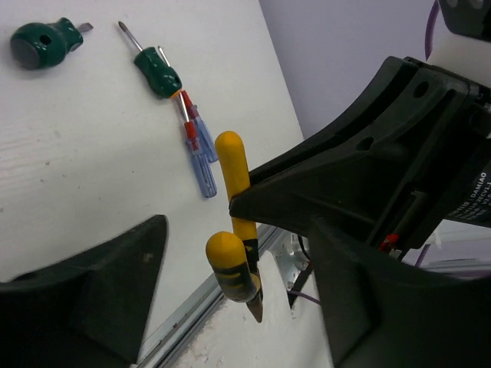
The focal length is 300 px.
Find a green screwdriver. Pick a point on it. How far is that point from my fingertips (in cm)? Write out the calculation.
Where the fingertips would meet: pixel (235, 220), depth ≈ 14.9 cm
Green screwdriver: pixel (163, 78), depth ≈ 34.5 cm
Forward = object depth - fingertip depth = 34.5 - 14.9 = 19.6 cm
Right of the fingertips ≈ -9.2 cm
Down from the fingertips ≈ -14.3 cm
Straight-line distance = √(forward² + right² + down²) = √(19.6² + (-9.2)² + (-14.3)²) = 25.9 cm
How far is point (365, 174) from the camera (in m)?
0.149
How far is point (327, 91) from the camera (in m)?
0.743
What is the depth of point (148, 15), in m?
0.382
